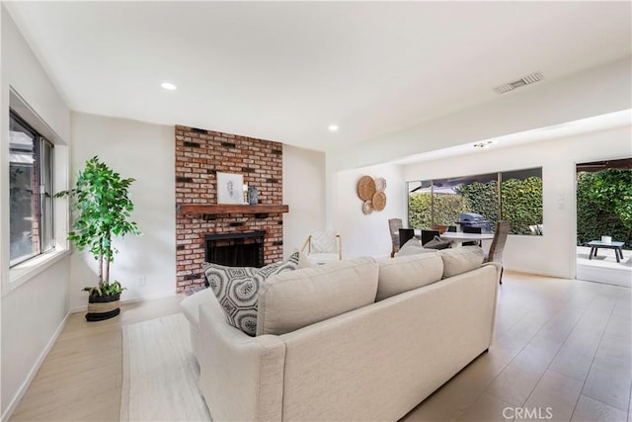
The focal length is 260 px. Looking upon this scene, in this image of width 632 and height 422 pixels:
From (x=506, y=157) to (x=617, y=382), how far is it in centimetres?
432

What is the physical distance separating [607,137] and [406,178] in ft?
11.8

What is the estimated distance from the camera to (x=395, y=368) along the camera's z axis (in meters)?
1.38

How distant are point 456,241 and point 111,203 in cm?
482

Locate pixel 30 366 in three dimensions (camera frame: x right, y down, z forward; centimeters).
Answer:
(-204, 110, 188)

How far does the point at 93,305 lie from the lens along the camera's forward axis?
115 inches

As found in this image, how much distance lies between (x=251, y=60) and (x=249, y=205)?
2.45 metres

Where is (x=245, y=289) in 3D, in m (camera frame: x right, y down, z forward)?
(-0.34, 0.38, 1.27)

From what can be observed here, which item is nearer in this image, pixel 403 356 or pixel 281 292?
pixel 281 292

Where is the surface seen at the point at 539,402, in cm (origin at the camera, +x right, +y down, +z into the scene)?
(135, 116, 160)

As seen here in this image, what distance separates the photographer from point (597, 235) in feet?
14.4

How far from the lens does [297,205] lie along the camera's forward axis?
5.12 m

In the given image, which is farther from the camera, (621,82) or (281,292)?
(621,82)

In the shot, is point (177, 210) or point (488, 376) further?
point (177, 210)

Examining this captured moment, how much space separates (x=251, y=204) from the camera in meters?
4.38

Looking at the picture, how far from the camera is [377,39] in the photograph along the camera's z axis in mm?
1944

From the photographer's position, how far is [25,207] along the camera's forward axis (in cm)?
225

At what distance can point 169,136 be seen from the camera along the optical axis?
3.81 m

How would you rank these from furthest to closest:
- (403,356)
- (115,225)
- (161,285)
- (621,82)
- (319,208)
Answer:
(319,208)
(161,285)
(115,225)
(621,82)
(403,356)

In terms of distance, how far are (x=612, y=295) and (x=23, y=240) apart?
657 centimetres

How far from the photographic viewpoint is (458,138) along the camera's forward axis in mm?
3336

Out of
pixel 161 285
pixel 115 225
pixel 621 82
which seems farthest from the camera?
pixel 161 285

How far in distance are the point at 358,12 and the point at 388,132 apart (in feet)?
8.65
